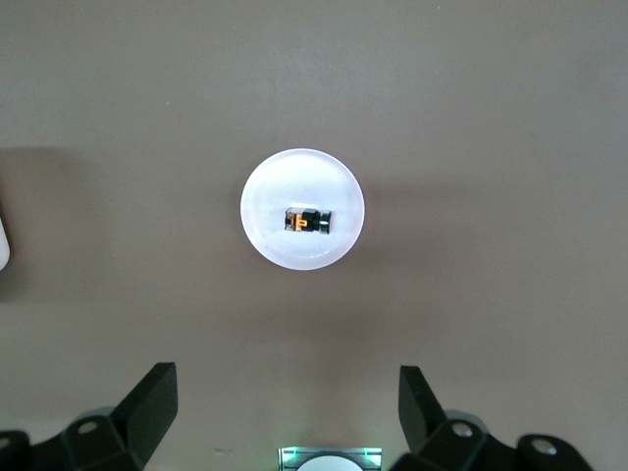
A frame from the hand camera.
1. Can I get the width of the small pale pink plate?
18.6 cm
2. How far is the orange switch from where the picture was taken?
54.8 cm
